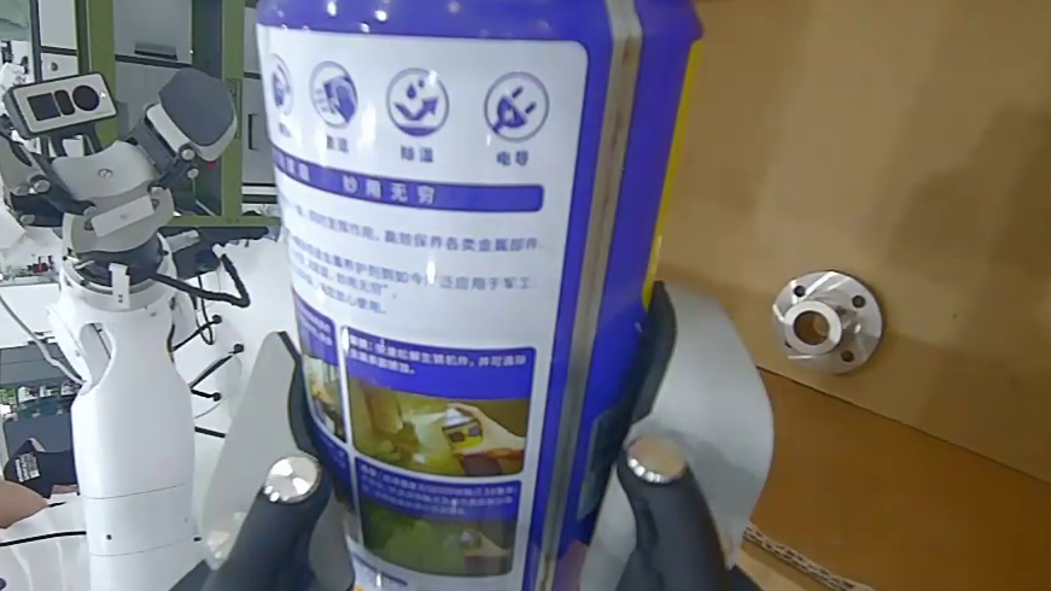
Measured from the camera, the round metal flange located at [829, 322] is 31.0 centimeters away.
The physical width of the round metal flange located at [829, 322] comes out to 5.2 centimeters.
